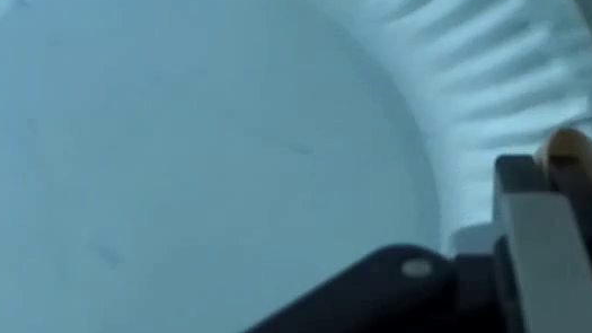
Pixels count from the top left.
Comparing the spot at pixel (231, 156) with the spot at pixel (488, 75), the nearer to the camera is the spot at pixel (488, 75).
Seen from the camera, the spot at pixel (347, 294) lies at a depth of 4.4 inches.
Of the spot at pixel (138, 156) and the spot at pixel (567, 270), the more distant from the viewpoint is the spot at pixel (138, 156).
The direct distance between the spot at pixel (138, 156) and the spot at pixel (488, 75) works out to 3.4 inches.
Measured from the camera, the spot at pixel (133, 55) is 7.7 inches away.
